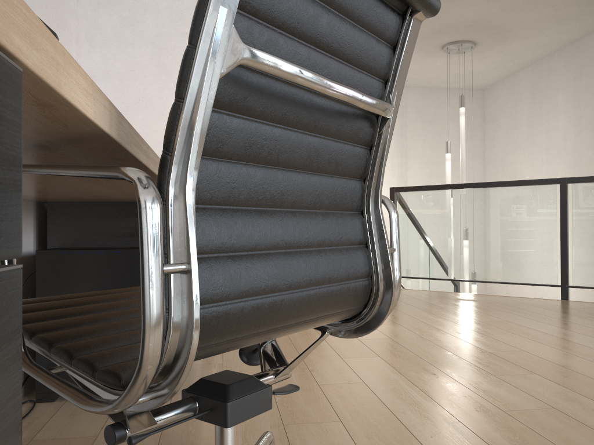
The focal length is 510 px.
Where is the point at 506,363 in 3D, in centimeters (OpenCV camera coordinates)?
(92, 62, 225)

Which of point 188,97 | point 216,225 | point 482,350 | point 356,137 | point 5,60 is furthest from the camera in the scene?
point 482,350

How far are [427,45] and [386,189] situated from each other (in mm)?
1991

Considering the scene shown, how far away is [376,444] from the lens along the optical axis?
4.65 ft

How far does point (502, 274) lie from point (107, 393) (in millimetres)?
4392

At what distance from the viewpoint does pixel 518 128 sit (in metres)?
6.92

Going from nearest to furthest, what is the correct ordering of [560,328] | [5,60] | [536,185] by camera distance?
[5,60] < [560,328] < [536,185]

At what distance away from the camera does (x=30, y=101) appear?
44 cm

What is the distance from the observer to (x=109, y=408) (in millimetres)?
539

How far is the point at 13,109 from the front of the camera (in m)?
0.32

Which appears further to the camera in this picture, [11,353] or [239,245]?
[239,245]

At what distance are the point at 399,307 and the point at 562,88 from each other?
12.8ft

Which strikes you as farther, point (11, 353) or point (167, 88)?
point (167, 88)

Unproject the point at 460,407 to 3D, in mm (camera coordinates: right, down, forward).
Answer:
(543, 614, 1711)

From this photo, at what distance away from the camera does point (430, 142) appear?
771 centimetres

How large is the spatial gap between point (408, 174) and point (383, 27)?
701cm

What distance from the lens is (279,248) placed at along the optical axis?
0.73 meters

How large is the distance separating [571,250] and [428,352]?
4.27 m

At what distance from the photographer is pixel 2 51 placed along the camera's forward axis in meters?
0.32

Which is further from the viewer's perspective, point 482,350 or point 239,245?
point 482,350

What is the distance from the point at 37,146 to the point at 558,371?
7.08ft

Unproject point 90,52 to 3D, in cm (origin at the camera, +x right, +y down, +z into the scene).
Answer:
(-106, -87, 263)

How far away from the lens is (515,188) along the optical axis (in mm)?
4447
